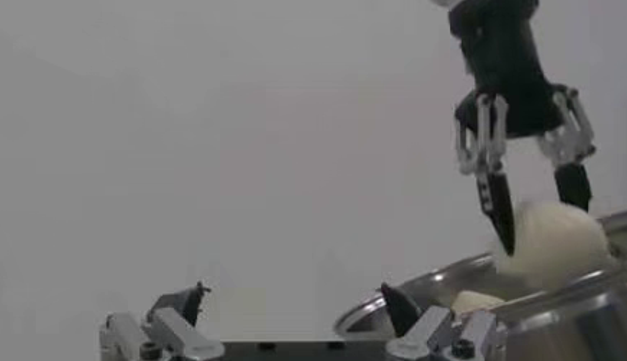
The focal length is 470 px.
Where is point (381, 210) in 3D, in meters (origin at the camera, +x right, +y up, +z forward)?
(0.100, -0.045, 0.719)

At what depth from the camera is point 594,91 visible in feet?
2.80

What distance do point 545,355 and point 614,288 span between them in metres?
0.05

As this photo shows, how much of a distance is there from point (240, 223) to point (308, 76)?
24.7 centimetres

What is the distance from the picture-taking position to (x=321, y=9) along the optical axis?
753 mm

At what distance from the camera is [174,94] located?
668mm

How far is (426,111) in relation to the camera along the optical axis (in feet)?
2.52

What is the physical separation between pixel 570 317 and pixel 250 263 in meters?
0.45

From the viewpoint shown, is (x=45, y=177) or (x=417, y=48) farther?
(x=417, y=48)

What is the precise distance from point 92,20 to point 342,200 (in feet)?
1.46

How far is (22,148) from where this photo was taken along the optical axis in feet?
1.97

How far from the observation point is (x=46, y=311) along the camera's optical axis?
57.7 cm

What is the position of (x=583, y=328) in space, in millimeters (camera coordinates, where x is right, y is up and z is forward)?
(149, -82, 275)

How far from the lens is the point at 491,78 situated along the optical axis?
13.72 inches

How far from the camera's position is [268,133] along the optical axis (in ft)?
2.28

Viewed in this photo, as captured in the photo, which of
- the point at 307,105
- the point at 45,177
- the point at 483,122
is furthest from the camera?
the point at 307,105

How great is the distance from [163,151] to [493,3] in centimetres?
46.1

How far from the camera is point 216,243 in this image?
647 mm

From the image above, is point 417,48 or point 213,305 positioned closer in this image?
point 213,305

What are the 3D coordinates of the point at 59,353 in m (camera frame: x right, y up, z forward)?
(-0.326, -0.221, 0.573)

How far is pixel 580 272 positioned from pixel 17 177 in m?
0.63

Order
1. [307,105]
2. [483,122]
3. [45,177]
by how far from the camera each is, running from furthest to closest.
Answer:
1. [307,105]
2. [45,177]
3. [483,122]
